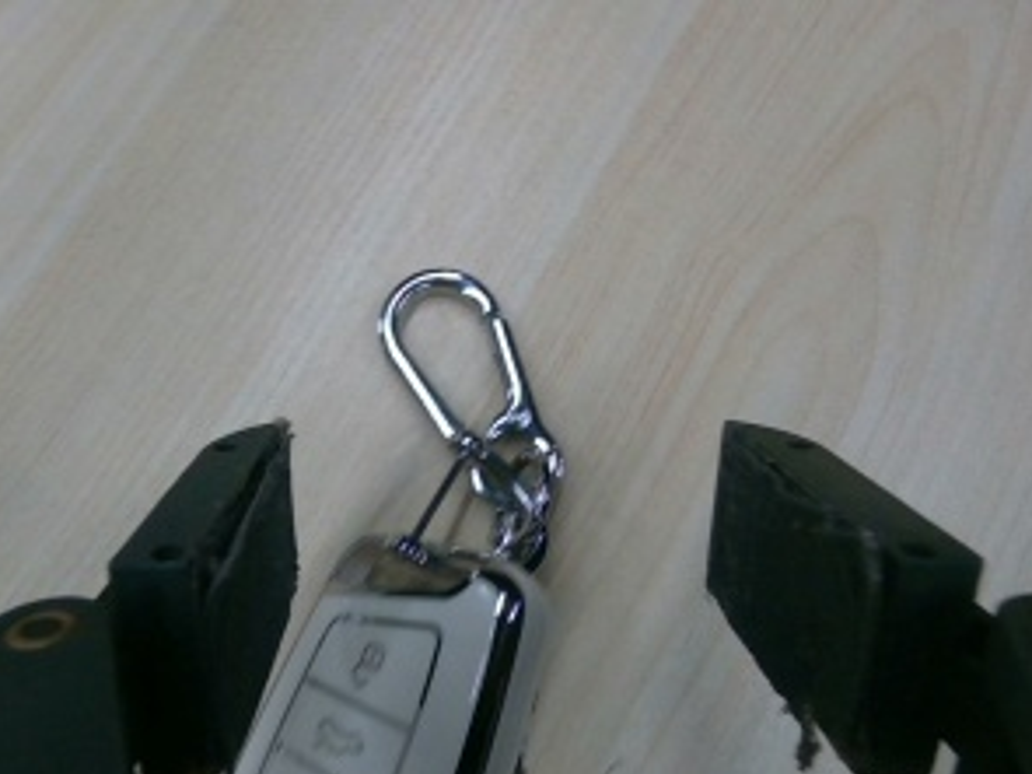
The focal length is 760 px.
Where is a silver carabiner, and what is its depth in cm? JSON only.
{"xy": [512, 481], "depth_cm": 13.0}
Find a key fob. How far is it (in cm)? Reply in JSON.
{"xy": [386, 744], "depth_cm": 10.3}
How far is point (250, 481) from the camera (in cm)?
8.3
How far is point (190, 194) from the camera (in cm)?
14.1
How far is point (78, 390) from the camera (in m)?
0.134
